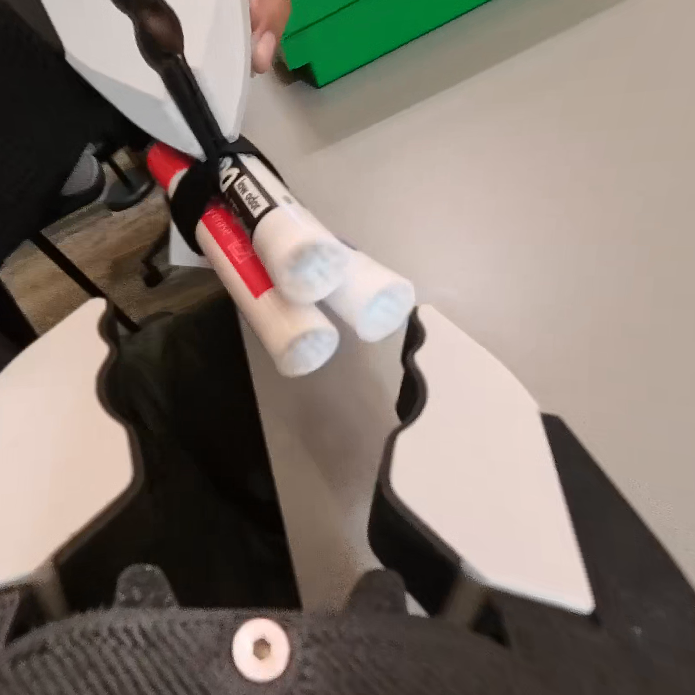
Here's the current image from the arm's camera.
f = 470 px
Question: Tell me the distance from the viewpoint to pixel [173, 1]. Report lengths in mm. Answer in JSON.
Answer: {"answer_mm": 124}

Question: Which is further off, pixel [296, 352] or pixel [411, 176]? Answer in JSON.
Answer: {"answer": "pixel [411, 176]"}

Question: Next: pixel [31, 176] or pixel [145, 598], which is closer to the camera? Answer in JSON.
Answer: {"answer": "pixel [145, 598]"}

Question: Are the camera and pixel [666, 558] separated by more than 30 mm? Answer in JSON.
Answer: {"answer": true}

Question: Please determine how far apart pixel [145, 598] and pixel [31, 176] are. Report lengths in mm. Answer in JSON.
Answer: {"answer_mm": 315}

